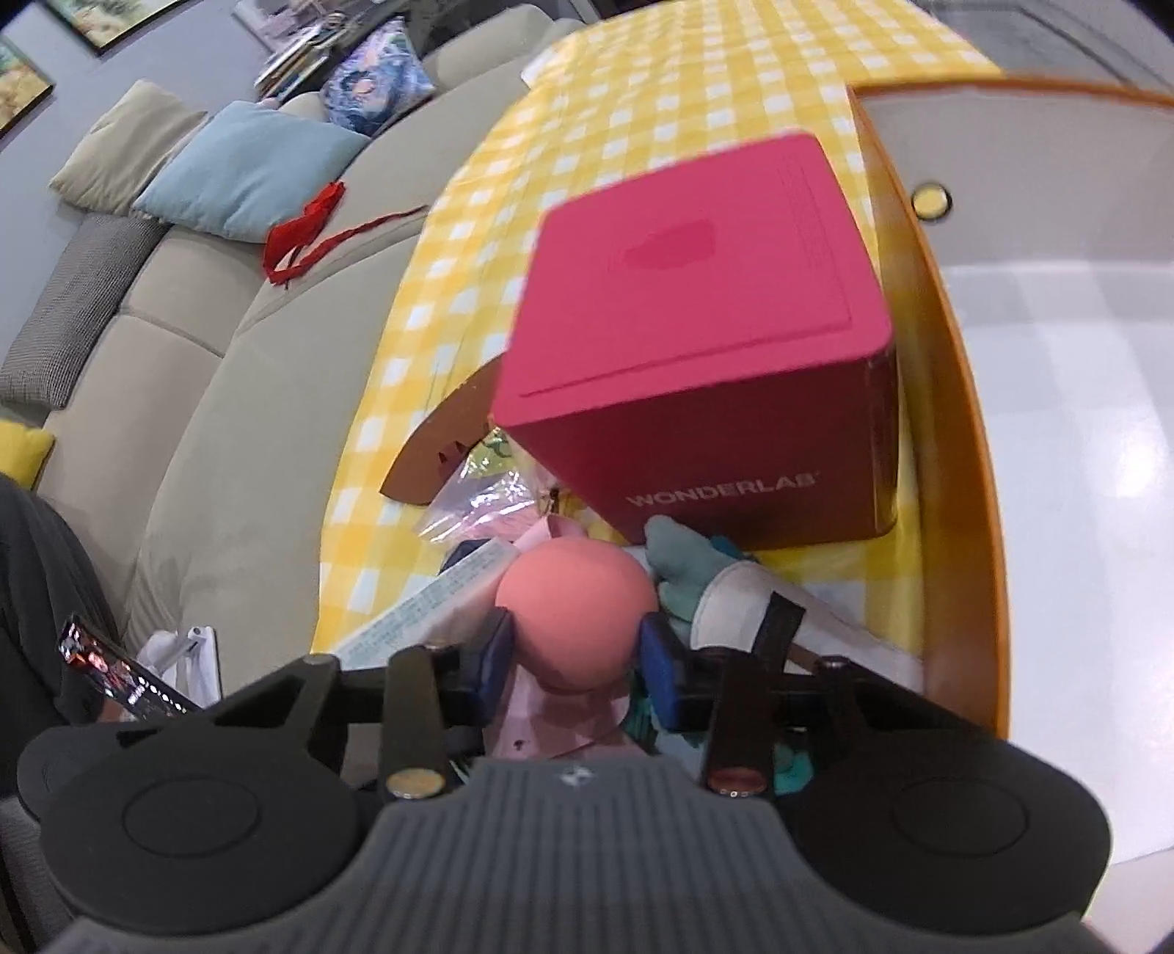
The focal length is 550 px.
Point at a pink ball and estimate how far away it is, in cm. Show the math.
Pixel: (577, 597)
Edge pixels: (553, 539), (610, 684)
Size in pixels = sqrt((610 - 553)^2 + (684 - 539)^2) = 156 px
Actual size: about 4.6 cm
Depth = focal length * actual size / size in pixels = 550 * 4.6 / 156 = 16.2 cm
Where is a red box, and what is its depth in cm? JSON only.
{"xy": [698, 362], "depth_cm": 13.1}
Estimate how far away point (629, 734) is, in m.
0.169
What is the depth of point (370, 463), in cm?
38.7
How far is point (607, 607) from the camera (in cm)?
14.9
